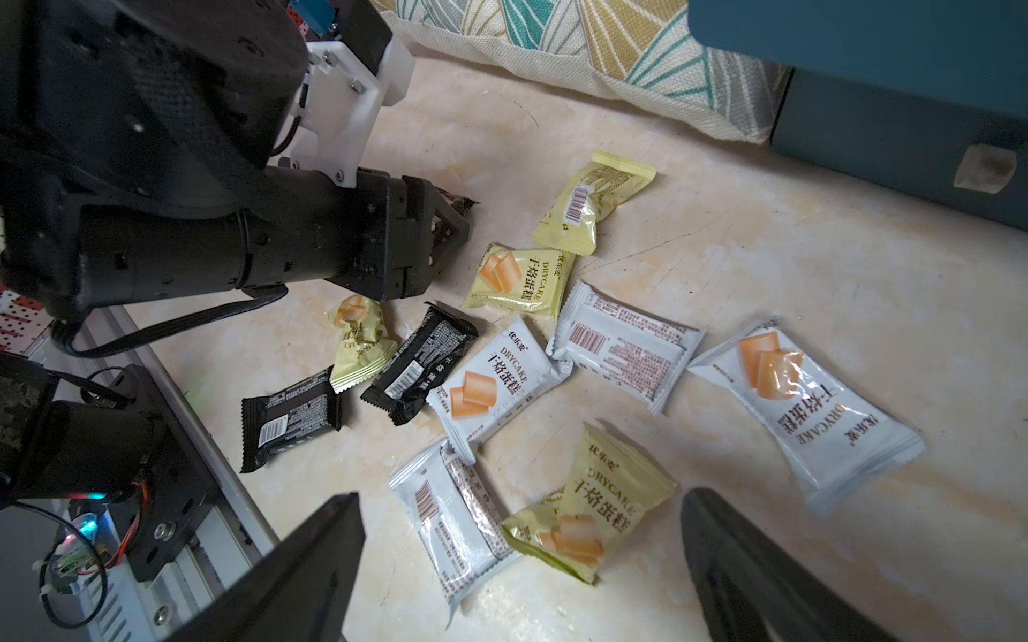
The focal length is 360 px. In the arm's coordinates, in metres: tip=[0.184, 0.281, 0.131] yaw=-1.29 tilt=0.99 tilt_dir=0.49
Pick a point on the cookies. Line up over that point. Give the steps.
Cookies: pixel (489, 383)
Spot straight below the gripper: (574, 523)
Gap right in the image: about -0.052 m
Gap up in the image: about 0.073 m
Image right, in the arm's axes = (cos(yaw), sin(yaw)) = (cos(-1.29), sin(-1.29)) = (0.277, -0.961)
Image up, in the arm's axes = (-sin(yaw), cos(yaw)) = (0.961, 0.277)
Move = gap right * image right + gap up * image up = -0.052 * (0.277, -0.961) + 0.073 * (0.961, 0.277) = (0.056, 0.070) m
Target = tip + move = (0.184, 0.281) + (0.056, 0.070) = (0.240, 0.351) m
Length of the move = sqrt(0.056^2 + 0.070^2) = 0.090 m
Lined up already (within 0.02 m)? 0.090 >= 0.02, so no
